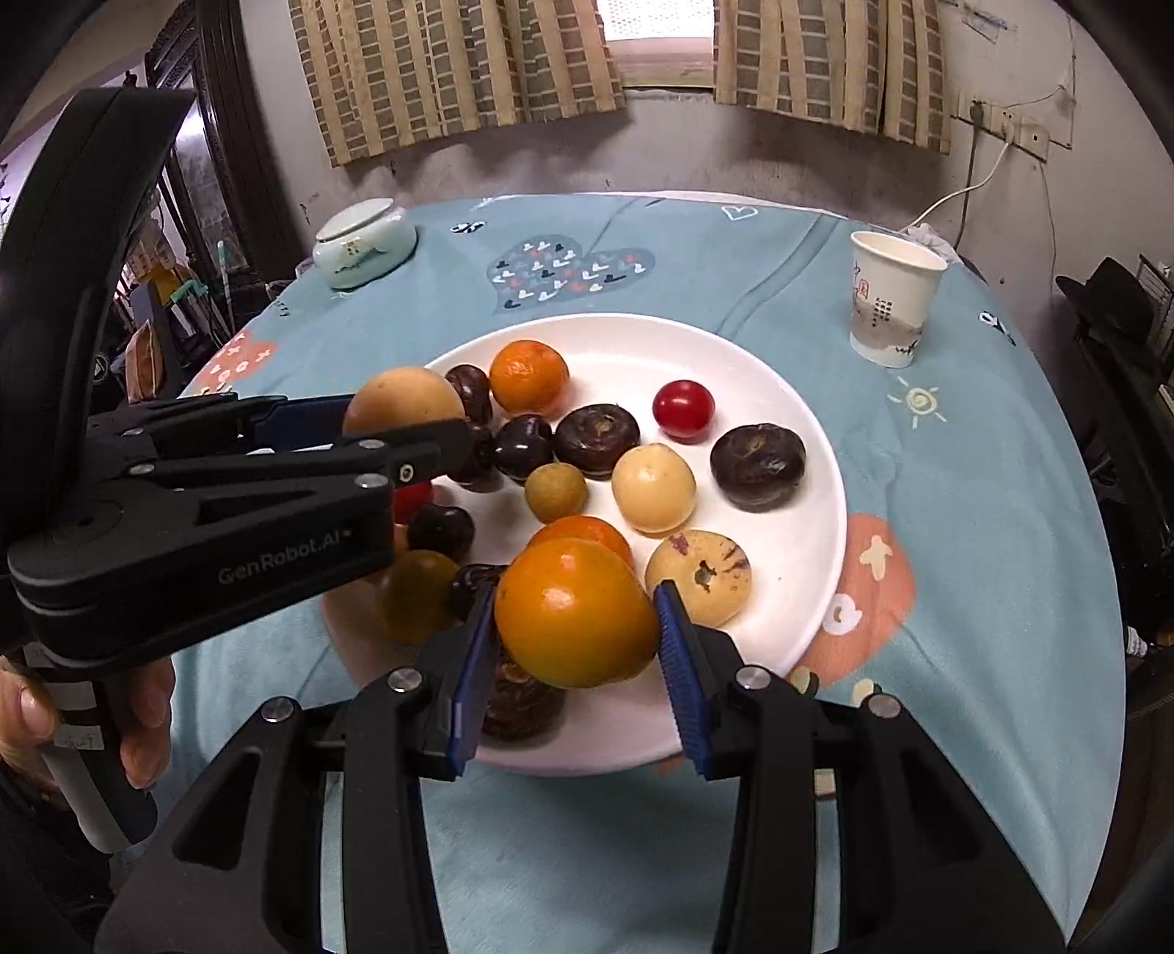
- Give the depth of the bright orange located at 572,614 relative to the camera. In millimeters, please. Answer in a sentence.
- In this image, the depth of the bright orange located at 572,614 is roughly 96 mm.
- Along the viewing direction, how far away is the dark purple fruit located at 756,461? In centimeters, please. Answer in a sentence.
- The depth of the dark purple fruit located at 756,461 is 19.2 cm.
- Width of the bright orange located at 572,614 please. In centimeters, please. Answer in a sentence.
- Width-wise, the bright orange located at 572,614 comes in at 3.6 cm.
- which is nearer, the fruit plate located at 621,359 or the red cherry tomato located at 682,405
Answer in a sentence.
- In this photo, of the fruit plate located at 621,359 and the red cherry tomato located at 682,405, the one closer to the camera is the red cherry tomato.
